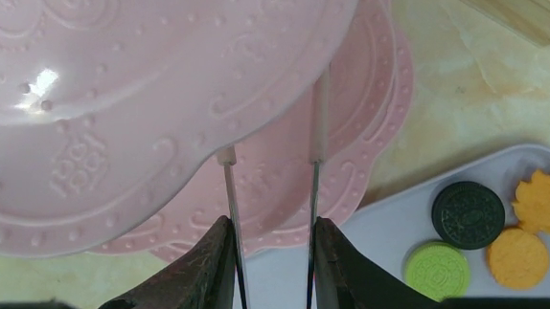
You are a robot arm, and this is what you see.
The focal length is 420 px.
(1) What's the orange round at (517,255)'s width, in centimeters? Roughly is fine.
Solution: I'd put it at 4 centimeters.
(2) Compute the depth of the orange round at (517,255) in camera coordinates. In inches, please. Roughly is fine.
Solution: I'd say 11 inches.
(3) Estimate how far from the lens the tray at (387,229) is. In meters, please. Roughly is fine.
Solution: I'd estimate 0.29 meters.
